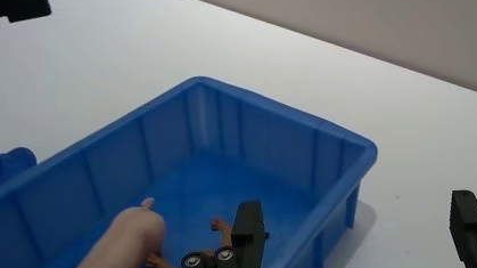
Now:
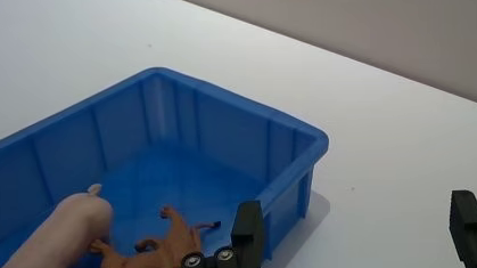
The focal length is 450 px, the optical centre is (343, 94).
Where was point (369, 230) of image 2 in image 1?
[418, 240]
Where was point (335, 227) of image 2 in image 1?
[383, 237]
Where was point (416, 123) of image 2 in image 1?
[456, 128]
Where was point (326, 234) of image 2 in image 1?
[375, 244]
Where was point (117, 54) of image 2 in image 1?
[154, 61]
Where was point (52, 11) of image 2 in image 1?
[88, 19]
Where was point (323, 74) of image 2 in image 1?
[359, 78]
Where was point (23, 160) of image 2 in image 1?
[77, 174]
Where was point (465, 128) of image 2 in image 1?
out of view
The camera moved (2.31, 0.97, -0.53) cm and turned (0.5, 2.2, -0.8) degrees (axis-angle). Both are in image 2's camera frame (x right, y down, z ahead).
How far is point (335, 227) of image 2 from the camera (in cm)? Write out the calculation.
In image 1: (383, 237)
Lens distortion: small
With the camera's turn undone = (383, 237) rotated by (-0.5, -2.2, 0.8) degrees = (364, 241)
Shift in x = 364 - 335 = 29 px
Pixels from centre = 364 - 343 = 21 px
Depth = (focal length × move right - pixels from centre × move ahead) / shift = (450 × 2.31 - 21 × (-0.53)) / 29 = (1039.5 - (-11.13)) / 29 = 1050.63 / 29 = 36.2 cm
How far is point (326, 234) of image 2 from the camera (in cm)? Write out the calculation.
In image 1: (375, 244)
Lens distortion: small
With the camera's turn undone = (375, 244) rotated by (-0.5, -2.2, 0.8) degrees = (356, 248)
Shift in x = 356 - 326 = 30 px
Pixels from centre = 356 - 343 = 13 px
Depth = (focal length × move right - pixels from centre × move ahead) / shift = (450 × 2.31 - 13 × (-0.53)) / 30 = (1039.5 - (-6.89)) / 30 = 1046.39 / 30 = 34.9 cm
